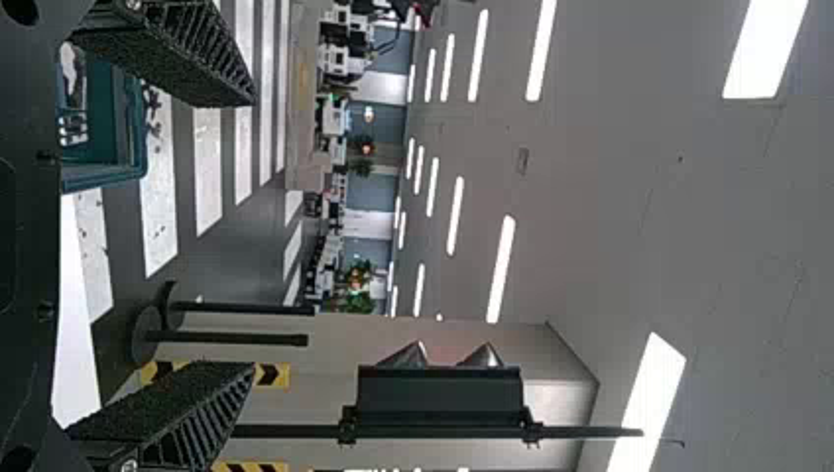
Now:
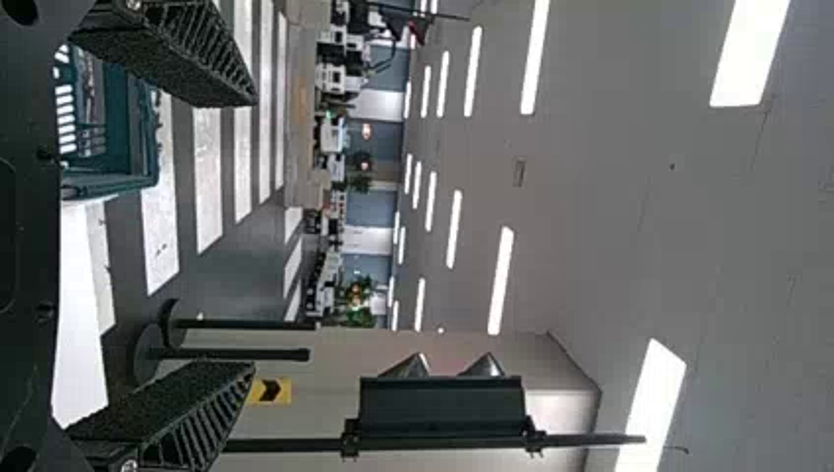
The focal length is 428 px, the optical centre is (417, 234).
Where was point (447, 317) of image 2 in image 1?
[446, 304]
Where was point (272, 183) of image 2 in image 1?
[273, 166]
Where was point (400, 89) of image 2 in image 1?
[404, 72]
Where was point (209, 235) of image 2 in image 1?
[208, 217]
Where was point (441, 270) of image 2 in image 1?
[441, 256]
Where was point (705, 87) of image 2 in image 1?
[717, 80]
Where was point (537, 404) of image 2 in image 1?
[535, 394]
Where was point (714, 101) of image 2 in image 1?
[728, 93]
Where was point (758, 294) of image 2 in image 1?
[763, 291]
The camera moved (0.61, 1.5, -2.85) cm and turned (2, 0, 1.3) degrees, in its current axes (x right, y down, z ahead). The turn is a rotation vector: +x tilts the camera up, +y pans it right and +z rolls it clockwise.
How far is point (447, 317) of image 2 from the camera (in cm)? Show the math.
Match in image 1: (446, 304)
Lens distortion: small
Corrected for the turn = (446, 304) rotated by (-2, 0, -1.3) degrees = (448, 319)
Disparity in y = 319 - 317 = 2 px, too small to triangulate
Depth by eye: about 684.1 cm
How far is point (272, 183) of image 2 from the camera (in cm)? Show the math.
Match in image 1: (273, 166)
Lens distortion: small
Corrected for the turn = (273, 166) rotated by (-2, 0, -1.3) degrees = (272, 184)
Disparity in y = 184 - 183 = 1 px, too small to triangulate
Depth by eye: about 552.5 cm
